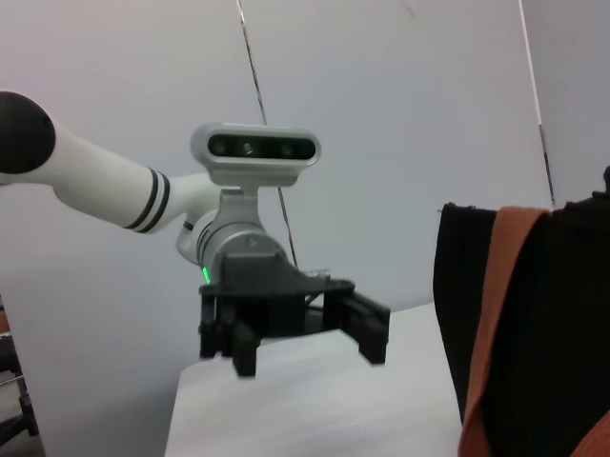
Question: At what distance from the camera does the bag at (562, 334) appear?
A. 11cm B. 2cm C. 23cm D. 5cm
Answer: C.

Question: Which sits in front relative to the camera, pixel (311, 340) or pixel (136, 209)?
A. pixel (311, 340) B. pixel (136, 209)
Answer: B.

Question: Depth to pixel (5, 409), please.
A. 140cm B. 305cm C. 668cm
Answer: B.

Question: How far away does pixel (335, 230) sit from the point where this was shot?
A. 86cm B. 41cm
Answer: A.

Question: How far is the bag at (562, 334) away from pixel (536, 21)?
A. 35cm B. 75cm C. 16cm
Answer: B.

